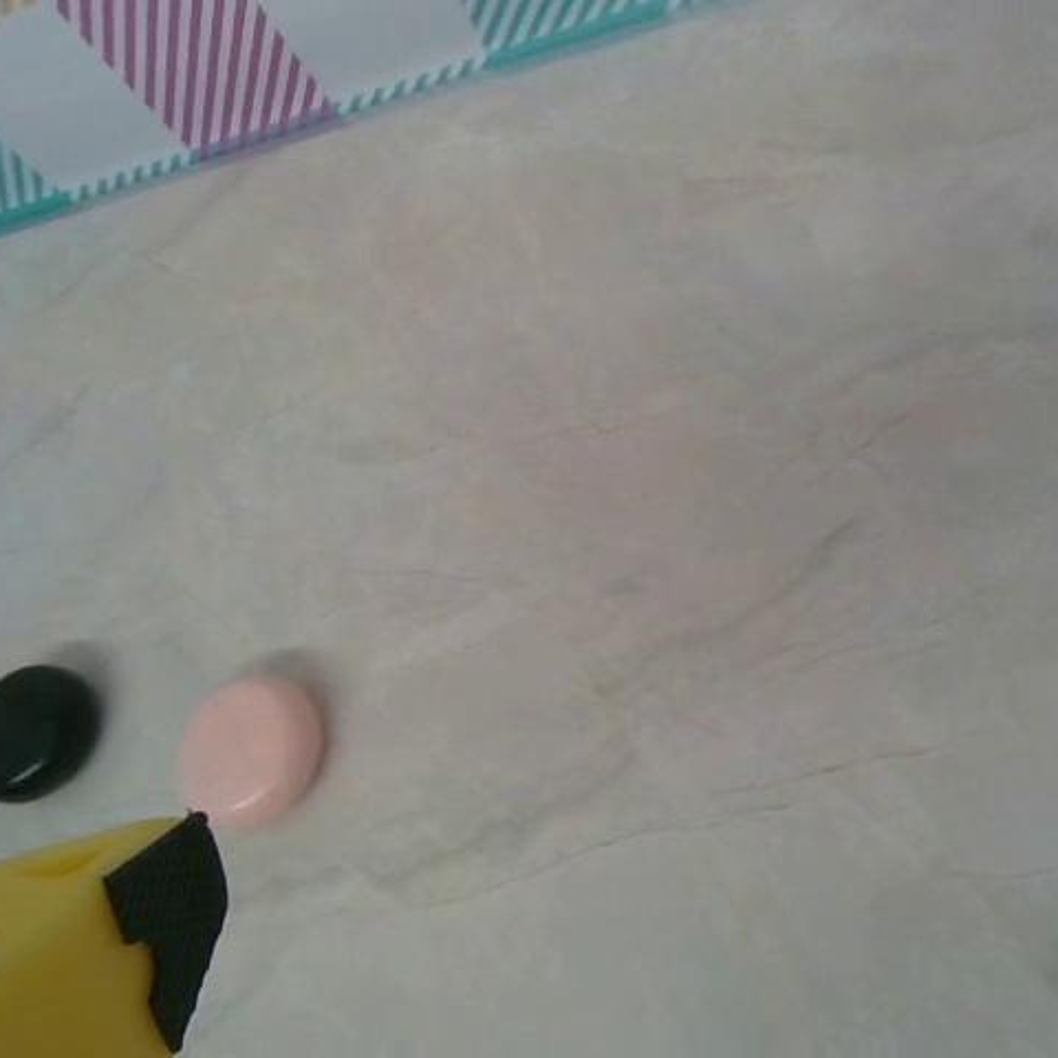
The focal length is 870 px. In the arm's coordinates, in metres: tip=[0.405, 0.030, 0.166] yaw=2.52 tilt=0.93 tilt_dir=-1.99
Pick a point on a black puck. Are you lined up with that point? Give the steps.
Black puck: at (31, 732)
Spot straight below the gripper: (796, 908)
Gap right in the image ≈ -0.262 m
Gap up in the image ≈ 0.060 m
Image right, in the arm's axes = (cos(yaw), sin(yaw)) = (cos(2.52), sin(2.52)) = (-0.813, 0.582)
Image up, in the arm's axes = (-sin(yaw), cos(yaw)) = (-0.582, -0.813)
Move = gap right × image right + gap up × image up = -0.262 × (-0.813, 0.582) + 0.060 × (-0.582, -0.813) = (0.178, -0.201) m
Goal = tip + move = (0.405, 0.030) + (0.178, -0.201) = (0.583, -0.171) m
Length of the move = √(0.178² + (-0.201)²) = 0.268 m
Lined up (within 0.02 m)? 0.268 ≥ 0.02, so no
